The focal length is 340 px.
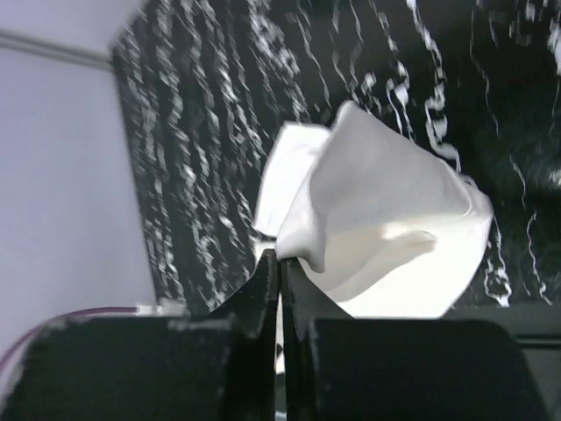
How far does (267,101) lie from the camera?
539mm

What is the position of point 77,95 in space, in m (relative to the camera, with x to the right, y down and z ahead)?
(-0.509, -0.294, 0.838)

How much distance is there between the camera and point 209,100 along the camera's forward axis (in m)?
0.63

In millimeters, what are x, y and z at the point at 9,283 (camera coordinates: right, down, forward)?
(-543, 137, 670)

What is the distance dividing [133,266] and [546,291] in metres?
0.82

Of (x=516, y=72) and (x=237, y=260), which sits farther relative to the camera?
(x=237, y=260)

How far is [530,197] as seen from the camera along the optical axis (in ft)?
1.08

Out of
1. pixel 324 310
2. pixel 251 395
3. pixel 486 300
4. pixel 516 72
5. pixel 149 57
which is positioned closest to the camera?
pixel 251 395

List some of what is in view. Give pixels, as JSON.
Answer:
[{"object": "cloth", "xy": [377, 219]}]

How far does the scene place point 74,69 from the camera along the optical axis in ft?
2.76

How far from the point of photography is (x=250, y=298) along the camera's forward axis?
0.09m

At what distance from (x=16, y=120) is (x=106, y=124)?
0.625ft

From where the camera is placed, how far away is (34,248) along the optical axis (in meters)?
0.71

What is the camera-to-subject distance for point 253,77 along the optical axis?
554mm

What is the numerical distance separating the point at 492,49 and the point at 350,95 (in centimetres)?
16.2

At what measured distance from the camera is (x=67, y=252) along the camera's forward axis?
75.4 centimetres

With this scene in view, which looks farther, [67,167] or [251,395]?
[67,167]

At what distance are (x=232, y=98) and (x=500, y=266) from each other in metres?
0.47
